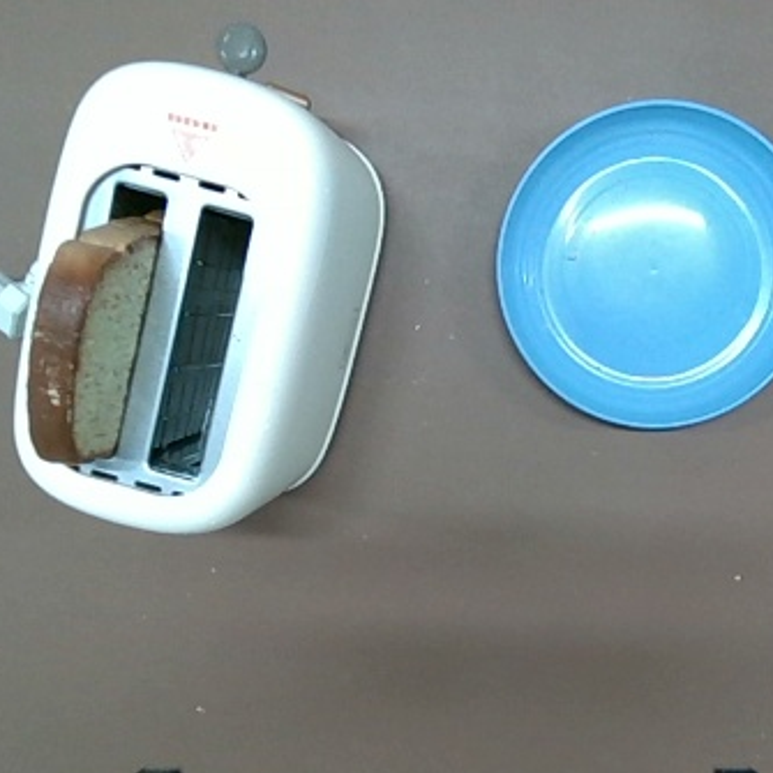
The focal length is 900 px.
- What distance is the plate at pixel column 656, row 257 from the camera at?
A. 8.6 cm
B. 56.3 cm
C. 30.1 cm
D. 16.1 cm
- B
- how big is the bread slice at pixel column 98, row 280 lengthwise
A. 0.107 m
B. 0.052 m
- A
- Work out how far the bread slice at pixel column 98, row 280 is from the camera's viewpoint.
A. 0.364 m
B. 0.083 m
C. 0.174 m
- A
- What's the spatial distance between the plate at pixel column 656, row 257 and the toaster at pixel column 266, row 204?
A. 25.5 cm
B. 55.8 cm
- A
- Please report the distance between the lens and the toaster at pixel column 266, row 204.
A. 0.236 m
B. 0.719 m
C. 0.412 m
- C
